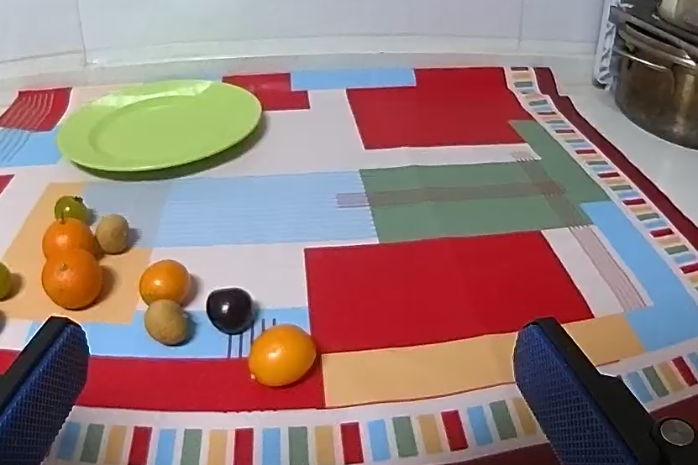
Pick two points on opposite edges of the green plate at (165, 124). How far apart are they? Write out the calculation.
Physical span ≈ 21.9 cm
Edges: (57, 142), (262, 108)
Span in the image = sqrt((262 - 57)^2 + (142 - 108)^2) = 208 px
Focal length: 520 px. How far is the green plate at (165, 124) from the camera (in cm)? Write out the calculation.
Distance from the camera = focal length * physical span / span in the image = 520 * 21.9 / 208 = 54.8 cm
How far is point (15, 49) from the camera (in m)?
0.622
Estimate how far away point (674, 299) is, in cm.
29.2
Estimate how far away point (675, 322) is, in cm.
27.3
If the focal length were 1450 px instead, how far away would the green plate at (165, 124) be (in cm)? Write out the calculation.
Distance from the camera = focal length * physical span / span in the image = 1450 * 21.9 / 208 = 152.7 cm
